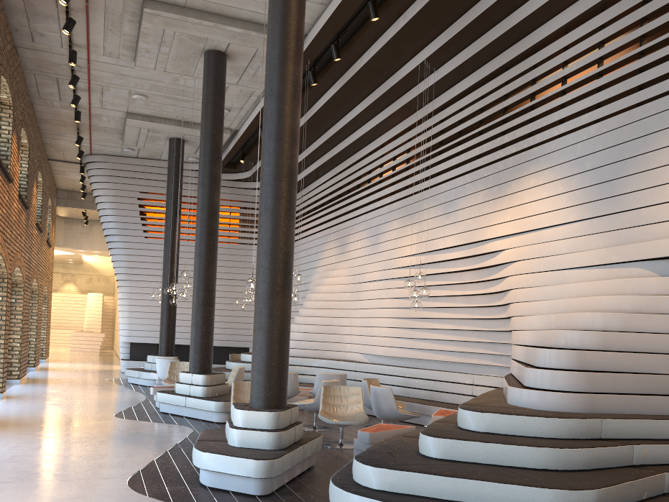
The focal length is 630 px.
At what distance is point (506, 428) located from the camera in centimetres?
491

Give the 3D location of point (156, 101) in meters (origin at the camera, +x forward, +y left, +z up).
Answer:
(13.77, 3.73, 3.11)

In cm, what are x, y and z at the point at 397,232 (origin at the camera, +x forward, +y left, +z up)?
(1164, -114, 32)

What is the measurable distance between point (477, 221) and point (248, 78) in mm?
5292

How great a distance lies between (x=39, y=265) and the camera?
17.5 metres

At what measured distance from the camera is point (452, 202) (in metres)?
9.90

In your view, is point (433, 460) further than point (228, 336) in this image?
No

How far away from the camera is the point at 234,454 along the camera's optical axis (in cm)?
558

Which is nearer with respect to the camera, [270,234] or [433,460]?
[433,460]

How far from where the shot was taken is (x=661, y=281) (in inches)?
233

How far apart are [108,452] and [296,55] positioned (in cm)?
477

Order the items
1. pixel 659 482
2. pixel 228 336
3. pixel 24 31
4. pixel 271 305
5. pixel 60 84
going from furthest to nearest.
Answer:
1. pixel 228 336
2. pixel 60 84
3. pixel 24 31
4. pixel 271 305
5. pixel 659 482

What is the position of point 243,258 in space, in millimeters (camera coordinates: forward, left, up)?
(18746, 2682, -233)

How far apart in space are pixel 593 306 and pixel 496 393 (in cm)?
135

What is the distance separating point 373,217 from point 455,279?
3.16 metres

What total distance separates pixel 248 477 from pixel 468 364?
5675mm

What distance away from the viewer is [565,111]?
7662 mm

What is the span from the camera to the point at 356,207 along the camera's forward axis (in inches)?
538

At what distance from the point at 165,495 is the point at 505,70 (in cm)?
712

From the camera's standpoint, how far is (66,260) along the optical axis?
1397 inches

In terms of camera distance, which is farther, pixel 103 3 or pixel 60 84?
pixel 60 84

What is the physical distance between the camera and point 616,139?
684 cm

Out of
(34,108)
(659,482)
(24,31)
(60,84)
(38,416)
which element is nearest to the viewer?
(659,482)
